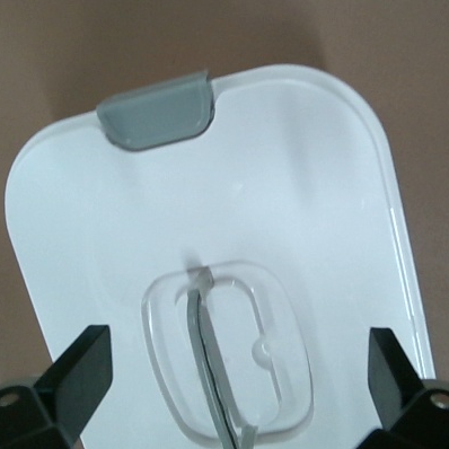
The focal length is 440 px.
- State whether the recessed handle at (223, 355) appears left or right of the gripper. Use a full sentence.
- The lateral correction needed for the recessed handle at (223, 355) is to the left.
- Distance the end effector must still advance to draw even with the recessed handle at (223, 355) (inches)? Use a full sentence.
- Projected onto the approach axis, the distance from the fingertips to the recessed handle at (223, 355) comes to 4.2 inches.
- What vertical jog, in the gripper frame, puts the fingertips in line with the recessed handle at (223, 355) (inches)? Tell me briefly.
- Shift 2.1 inches down.
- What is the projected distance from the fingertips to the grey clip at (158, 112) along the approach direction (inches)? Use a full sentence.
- The approach depth from the fingertips to the grey clip at (158, 112) is about 3.1 inches.
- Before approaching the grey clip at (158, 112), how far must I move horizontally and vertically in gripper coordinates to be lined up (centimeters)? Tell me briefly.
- Move 4.8 centimeters left and 9.5 centimeters up.
